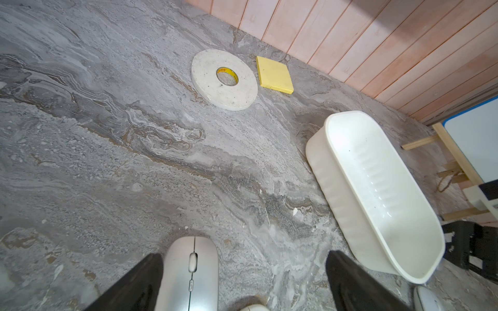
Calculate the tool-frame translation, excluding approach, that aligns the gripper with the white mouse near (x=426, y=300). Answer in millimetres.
Shift 306 mm right and 243 mm down.

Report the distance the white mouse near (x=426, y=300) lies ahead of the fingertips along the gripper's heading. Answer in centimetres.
Around 9.8 cm to go.

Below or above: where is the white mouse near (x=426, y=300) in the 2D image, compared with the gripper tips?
The white mouse near (x=426, y=300) appears below the gripper tips in the 2D image.

